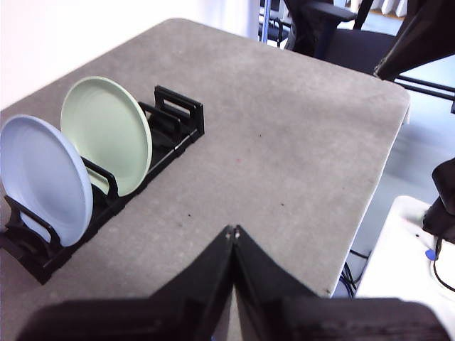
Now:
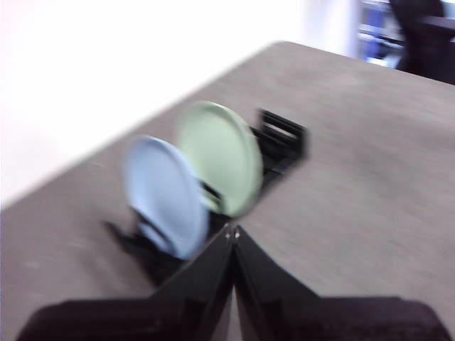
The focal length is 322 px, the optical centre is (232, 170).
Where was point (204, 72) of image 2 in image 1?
[92, 46]
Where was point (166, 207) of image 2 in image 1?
[47, 192]
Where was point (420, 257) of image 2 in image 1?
[304, 216]
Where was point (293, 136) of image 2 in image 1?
[190, 112]
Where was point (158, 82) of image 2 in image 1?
[35, 55]
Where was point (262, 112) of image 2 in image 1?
[155, 88]
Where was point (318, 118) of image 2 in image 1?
[215, 95]
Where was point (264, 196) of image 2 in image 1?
[160, 173]
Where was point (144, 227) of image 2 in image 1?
[22, 217]
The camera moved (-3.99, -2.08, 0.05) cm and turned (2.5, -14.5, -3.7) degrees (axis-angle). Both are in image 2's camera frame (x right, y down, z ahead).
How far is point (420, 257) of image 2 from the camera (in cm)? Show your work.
Match in image 1: (304, 216)
Lens distortion: small
With the camera's turn undone = (304, 216) rotated by (-2.5, 14.5, 3.7) degrees = (394, 243)
Disparity in x = 394 - 420 = -26 px
Pixels from centre = 394 - 232 = 162 px
Depth = (focal length * move right - pixels from centre * move ahead) / disparity = (322 * (-3.99) - 162 * 0.05) / (-26) = (-1284.78 - 8.1) / (-26) = -1292.88 / (-26) = 49.7 cm
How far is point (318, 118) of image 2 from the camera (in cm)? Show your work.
Match in image 1: (215, 95)
Lens distortion: small
With the camera's turn undone = (215, 95) rotated by (-2.5, 14.5, 3.7) degrees = (302, 110)
Disparity in x = 302 - 318 = -16 px
Pixels from centre = 302 - 232 = 70 px
Depth = (focal length * move right - pixels from centre * move ahead) / disparity = (322 * (-3.99) - 70 * 0.05) / (-16) = (-1284.78 - 3.5) / (-16) = -1288.28 / (-16) = 80.5 cm
